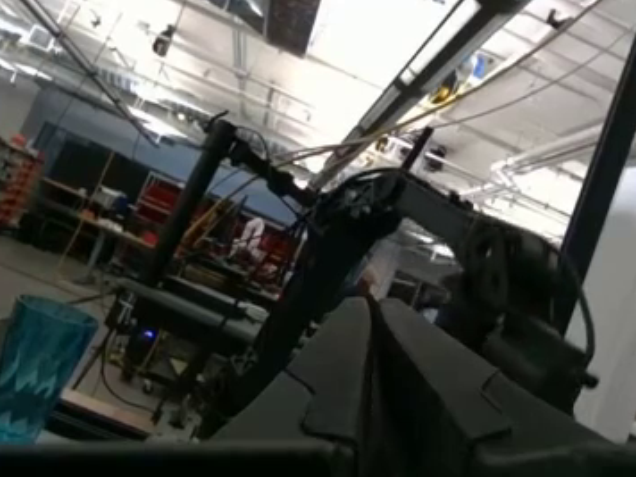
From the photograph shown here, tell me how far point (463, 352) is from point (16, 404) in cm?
67.5

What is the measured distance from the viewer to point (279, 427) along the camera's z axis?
0.061 metres

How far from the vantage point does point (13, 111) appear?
198.93 inches

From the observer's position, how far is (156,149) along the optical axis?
5.253 meters

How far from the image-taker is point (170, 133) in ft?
17.081

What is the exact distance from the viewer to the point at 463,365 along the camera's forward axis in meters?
0.076

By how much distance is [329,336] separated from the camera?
0.085 metres

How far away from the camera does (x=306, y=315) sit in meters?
0.706

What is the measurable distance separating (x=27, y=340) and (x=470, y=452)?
0.663m

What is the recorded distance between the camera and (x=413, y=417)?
7.8cm

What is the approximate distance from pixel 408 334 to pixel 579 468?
0.049 meters

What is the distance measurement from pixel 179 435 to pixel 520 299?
59.9 centimetres

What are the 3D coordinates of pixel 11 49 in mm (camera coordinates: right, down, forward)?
(-2677, -1657, 4985)

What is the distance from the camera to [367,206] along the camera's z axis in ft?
2.107

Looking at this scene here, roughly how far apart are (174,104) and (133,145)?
536mm

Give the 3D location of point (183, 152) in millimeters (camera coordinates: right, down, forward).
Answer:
(-1234, -790, 5285)

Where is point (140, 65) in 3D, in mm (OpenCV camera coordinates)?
(-1573, -1537, 5072)

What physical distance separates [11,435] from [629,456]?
28.60 inches
